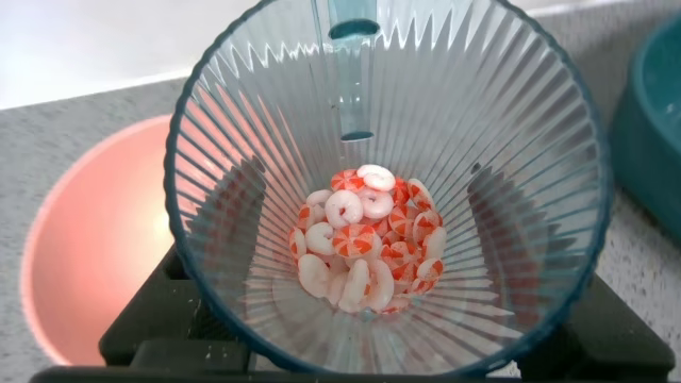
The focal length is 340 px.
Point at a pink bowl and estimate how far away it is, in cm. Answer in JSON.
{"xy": [96, 265], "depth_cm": 20.8}
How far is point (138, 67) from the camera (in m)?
0.306
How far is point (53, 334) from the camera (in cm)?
16.8
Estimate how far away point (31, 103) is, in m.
0.320
